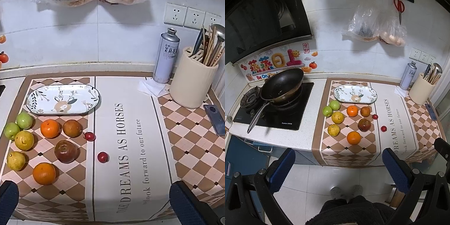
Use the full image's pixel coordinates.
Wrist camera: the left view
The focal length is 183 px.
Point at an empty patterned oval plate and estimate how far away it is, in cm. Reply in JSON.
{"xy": [63, 99], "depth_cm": 68.6}
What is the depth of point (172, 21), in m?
0.580
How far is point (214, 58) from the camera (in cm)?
48.9
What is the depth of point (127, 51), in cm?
72.6
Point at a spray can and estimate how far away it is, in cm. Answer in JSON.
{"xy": [166, 56], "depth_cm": 63.5}
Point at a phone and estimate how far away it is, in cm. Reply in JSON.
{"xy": [216, 123], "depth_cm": 59.4}
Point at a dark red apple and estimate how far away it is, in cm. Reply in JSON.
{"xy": [66, 151], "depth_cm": 50.2}
